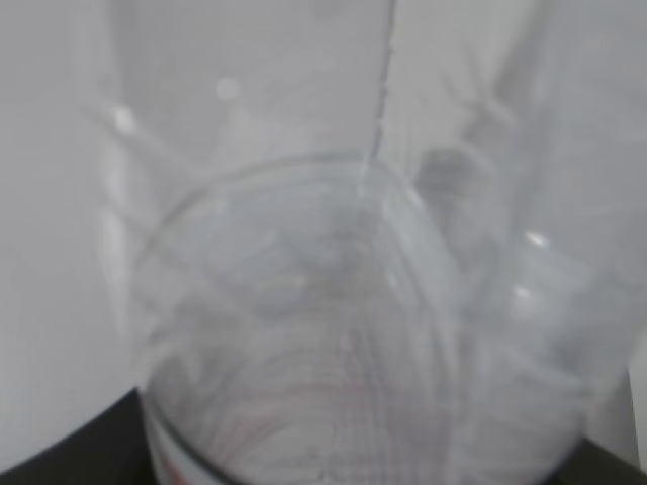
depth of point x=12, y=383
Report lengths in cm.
25.7
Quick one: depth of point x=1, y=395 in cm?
25.5
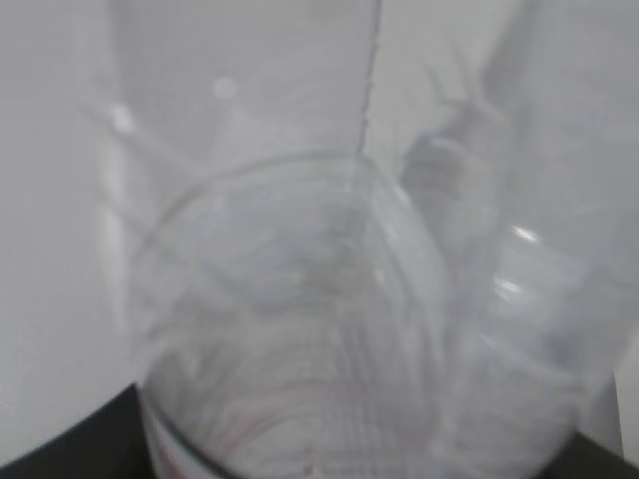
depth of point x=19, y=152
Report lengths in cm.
27.8
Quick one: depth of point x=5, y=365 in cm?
24.4
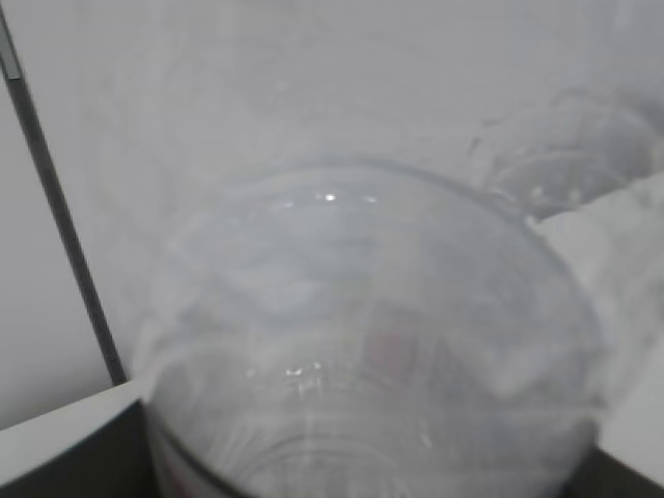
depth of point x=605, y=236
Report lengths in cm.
40.1
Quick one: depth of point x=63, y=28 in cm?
21.1
